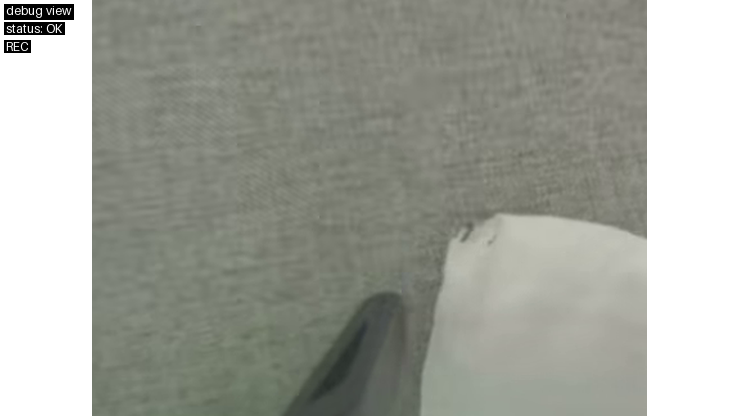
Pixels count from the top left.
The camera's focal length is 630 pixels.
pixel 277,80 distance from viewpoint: 13 centimeters
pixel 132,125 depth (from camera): 13 centimeters
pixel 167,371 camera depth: 12 centimeters
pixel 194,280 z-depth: 13 centimeters
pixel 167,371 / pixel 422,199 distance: 5 centimeters
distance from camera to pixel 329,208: 13 centimeters
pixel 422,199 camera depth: 12 centimeters
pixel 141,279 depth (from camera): 13 centimeters
